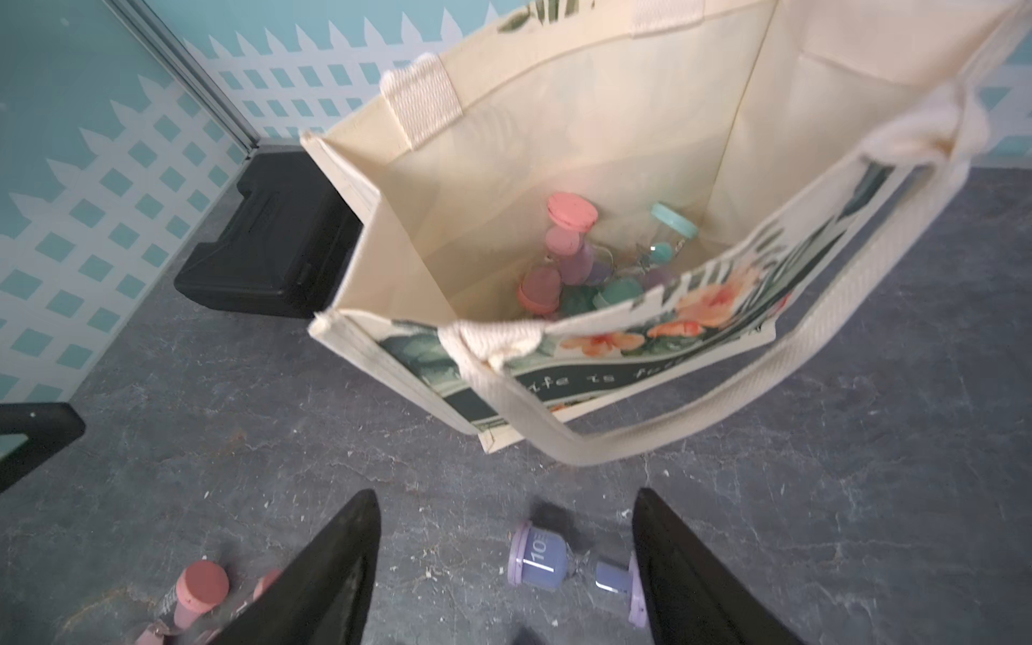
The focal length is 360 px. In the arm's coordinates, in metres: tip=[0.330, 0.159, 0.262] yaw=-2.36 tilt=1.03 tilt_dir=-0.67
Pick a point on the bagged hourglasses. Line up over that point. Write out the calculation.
Bagged hourglasses: pixel (564, 245)
Going straight down, the gripper lands at: (567, 543)
Gap right in the image: about 0.019 m
Gap up in the image: about 0.207 m
Image right, in the arm's axes = (cos(yaw), sin(yaw)) = (cos(-2.36), sin(-2.36)) = (-0.710, -0.704)
Image up, in the arm's axes = (-sin(yaw), cos(yaw)) = (0.704, -0.710)
Move = gap right * image right + gap up * image up = 0.019 * (-0.710, -0.704) + 0.207 * (0.704, -0.710) = (0.132, -0.160) m
Target = tip + move = (0.330, 0.159) + (0.132, -0.160) = (0.462, -0.001) m
Length of the move = sqrt(0.132^2 + (-0.160)^2) = 0.207 m
Lined up before the move (within 0.02 m)? 0.207 >= 0.02, so no
